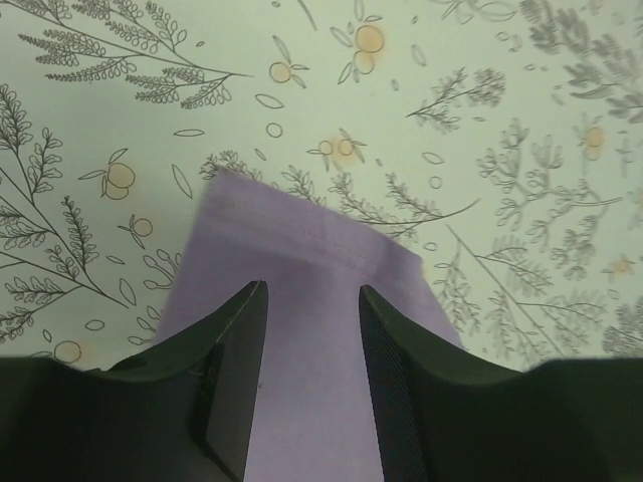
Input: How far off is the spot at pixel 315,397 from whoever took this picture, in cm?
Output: Looking through the camera, the spot at pixel 315,397 is about 18.1 cm away.
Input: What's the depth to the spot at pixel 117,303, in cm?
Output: Measured from the camera, the spot at pixel 117,303 is 15.0 cm away.
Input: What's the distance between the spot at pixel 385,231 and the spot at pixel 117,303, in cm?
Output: From the spot at pixel 385,231 to the spot at pixel 117,303 it is 11.6 cm.
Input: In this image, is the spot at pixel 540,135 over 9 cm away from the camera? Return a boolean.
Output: True
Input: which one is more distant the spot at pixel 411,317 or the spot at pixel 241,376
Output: Between the spot at pixel 411,317 and the spot at pixel 241,376, the object deeper in the scene is the spot at pixel 411,317.
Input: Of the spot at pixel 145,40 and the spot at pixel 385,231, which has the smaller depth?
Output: Of the spot at pixel 145,40 and the spot at pixel 385,231, nearest the camera position is the spot at pixel 145,40.
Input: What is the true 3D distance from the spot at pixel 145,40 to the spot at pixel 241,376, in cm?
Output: The distance from the spot at pixel 145,40 to the spot at pixel 241,376 is 12.2 cm.
